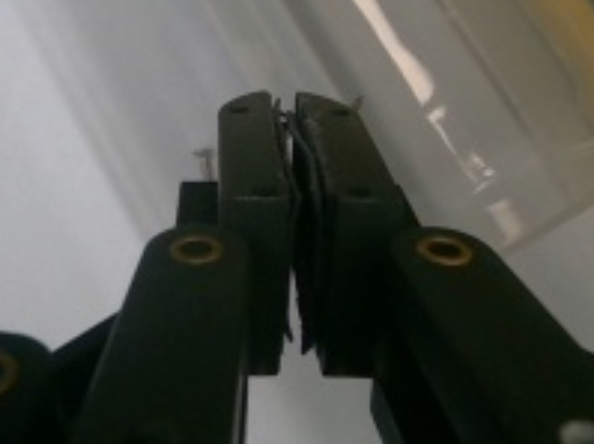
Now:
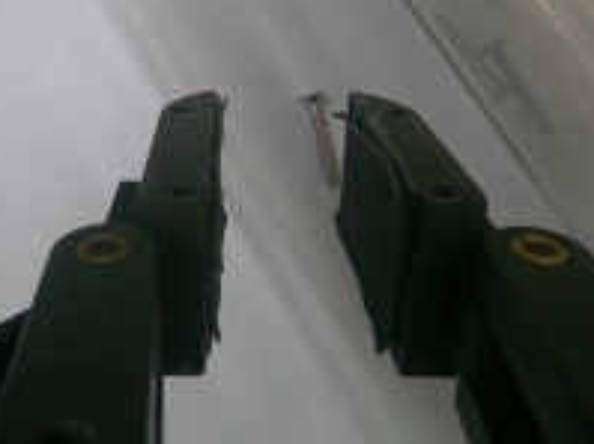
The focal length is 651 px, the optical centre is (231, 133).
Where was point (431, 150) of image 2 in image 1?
on the gripper
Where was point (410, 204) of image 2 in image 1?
on the gripper
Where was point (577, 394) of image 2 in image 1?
on the gripper
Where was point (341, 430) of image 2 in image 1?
hidden
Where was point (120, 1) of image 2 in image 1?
[64, 73]
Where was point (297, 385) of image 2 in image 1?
hidden
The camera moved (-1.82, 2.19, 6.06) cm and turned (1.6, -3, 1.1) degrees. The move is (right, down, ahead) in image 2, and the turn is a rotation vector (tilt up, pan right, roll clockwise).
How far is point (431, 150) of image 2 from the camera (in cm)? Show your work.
In image 1: it moves with the camera, so can't triangulate
Depth ≈ 8.6 cm
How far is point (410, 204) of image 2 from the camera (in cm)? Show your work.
In image 1: it moves with the camera, so can't triangulate
Depth ≈ 7.7 cm
